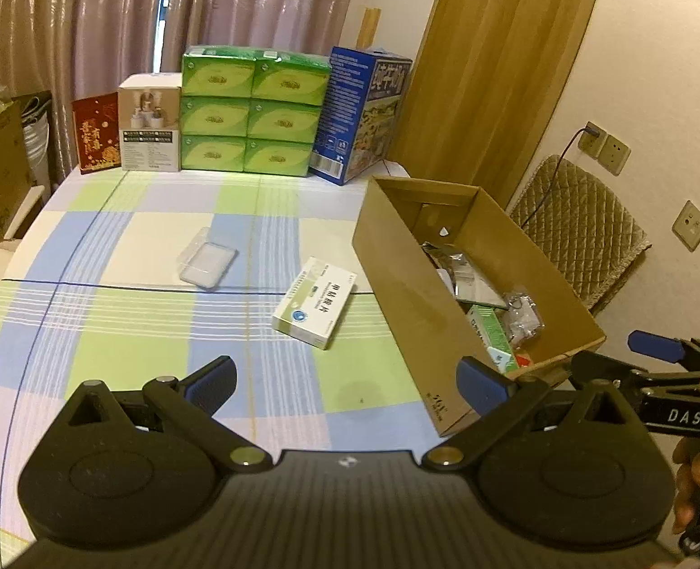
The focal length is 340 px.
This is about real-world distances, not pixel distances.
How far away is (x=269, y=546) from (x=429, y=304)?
0.319 meters

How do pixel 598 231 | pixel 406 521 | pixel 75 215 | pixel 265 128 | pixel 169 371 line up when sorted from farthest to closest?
pixel 598 231 > pixel 265 128 > pixel 75 215 > pixel 169 371 > pixel 406 521

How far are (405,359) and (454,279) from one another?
0.432 feet

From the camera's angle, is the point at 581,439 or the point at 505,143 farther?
the point at 505,143

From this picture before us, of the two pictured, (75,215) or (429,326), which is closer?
(429,326)

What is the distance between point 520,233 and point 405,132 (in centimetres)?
45.1

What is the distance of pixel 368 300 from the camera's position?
1.537ft

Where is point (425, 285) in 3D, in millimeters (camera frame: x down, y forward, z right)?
(1, 349, 79)

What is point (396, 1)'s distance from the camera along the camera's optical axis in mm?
692

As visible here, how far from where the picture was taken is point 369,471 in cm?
5.7

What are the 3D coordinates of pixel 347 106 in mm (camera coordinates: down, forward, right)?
(-328, 563, -4)

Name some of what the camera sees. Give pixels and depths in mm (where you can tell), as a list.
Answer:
- open cardboard box (399,279): 400 mm
- blue milk carton (361,112): 566 mm
- clear plastic case (207,264)
- white box (149,126): 496 mm
- red packet (96,133): 461 mm

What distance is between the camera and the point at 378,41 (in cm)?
82.1

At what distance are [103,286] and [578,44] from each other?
1257 millimetres

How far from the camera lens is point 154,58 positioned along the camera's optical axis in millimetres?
1014

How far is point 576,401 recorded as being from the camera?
0.243 ft

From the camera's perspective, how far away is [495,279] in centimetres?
52.1

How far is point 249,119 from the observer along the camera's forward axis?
1.783 feet
